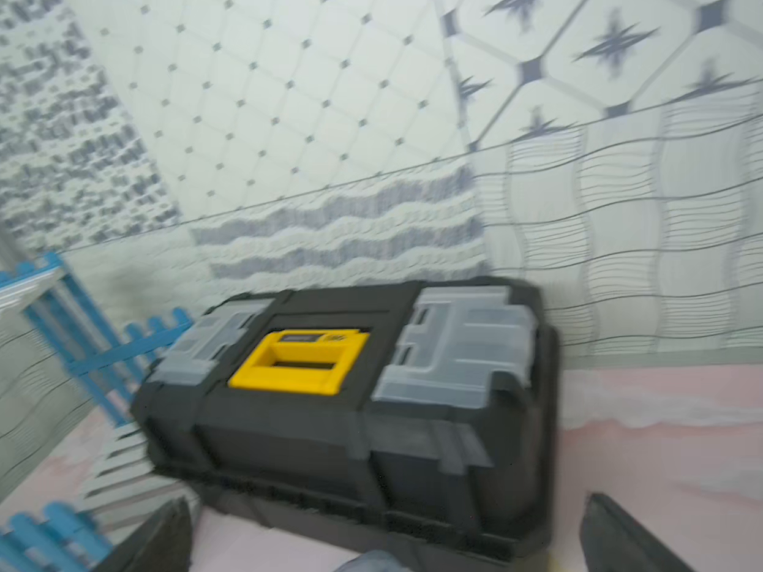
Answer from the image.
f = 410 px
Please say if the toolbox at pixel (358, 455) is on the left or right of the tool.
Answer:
Hmm, left.
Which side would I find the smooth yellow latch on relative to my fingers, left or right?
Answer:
Left, I think.
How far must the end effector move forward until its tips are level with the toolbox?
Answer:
Close to 13.2 cm.
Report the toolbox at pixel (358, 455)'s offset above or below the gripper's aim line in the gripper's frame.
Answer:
It's 12.5 cm down.
